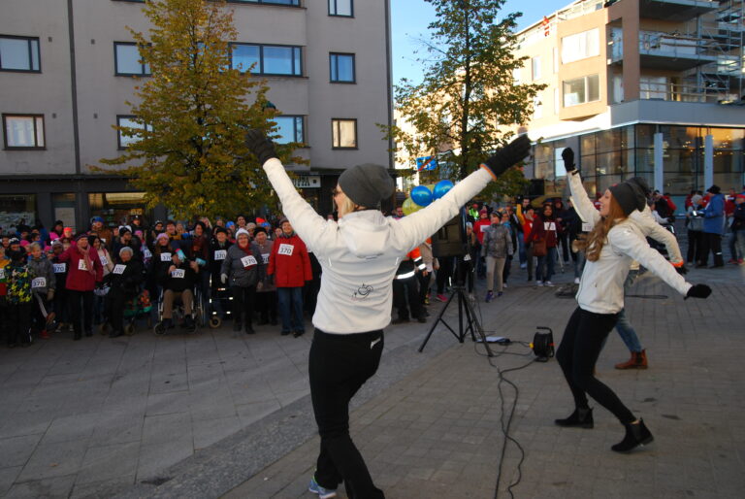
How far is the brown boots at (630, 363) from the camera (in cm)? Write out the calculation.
Edge pixels: (615, 365), (647, 364)
True size: about 29.9 cm
Size in the image = sqrt((647 - 615)^2 + (365 - 364)^2) = 32 px
Focal length: about 560 px
Distance from the camera = focal length * true size / size in the image = 560 * 29.9 / 32 = 523.2 cm
